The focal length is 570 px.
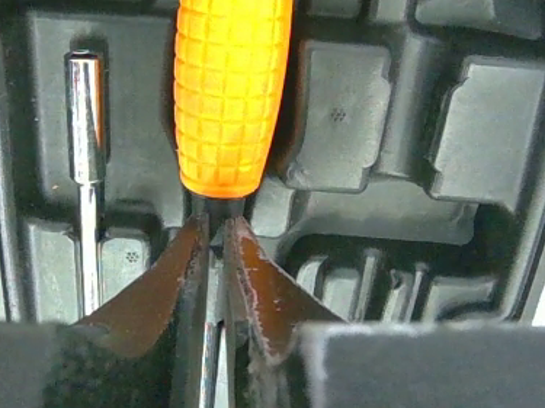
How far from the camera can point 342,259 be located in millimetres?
184

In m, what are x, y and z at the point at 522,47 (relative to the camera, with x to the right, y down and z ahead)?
(0.065, -0.041, 0.152)

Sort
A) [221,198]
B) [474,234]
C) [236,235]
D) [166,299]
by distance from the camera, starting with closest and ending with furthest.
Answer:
1. [166,299]
2. [236,235]
3. [221,198]
4. [474,234]

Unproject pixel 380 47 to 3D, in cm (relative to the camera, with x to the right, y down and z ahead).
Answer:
(2.7, -4.0, 14.5)

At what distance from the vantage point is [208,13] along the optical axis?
0.425 feet

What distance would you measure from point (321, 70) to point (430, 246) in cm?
7.5

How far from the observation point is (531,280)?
0.563ft

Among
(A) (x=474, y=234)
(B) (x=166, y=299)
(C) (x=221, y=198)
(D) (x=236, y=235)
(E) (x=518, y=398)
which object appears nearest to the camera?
(E) (x=518, y=398)

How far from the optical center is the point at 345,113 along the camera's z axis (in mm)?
152

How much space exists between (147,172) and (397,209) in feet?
0.256

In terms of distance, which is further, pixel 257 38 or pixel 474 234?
pixel 474 234

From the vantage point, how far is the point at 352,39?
0.473 feet

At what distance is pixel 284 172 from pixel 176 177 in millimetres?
34

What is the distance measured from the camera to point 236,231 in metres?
0.128

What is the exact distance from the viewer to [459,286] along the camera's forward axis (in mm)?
181

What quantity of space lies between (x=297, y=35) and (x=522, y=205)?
0.079m

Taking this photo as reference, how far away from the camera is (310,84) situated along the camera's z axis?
5.79 inches

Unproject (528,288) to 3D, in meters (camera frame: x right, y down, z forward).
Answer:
(0.073, 0.024, 0.174)

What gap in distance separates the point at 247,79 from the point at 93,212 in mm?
65

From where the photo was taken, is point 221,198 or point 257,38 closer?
point 257,38

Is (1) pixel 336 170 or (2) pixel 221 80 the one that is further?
(1) pixel 336 170

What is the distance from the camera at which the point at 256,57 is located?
136 millimetres
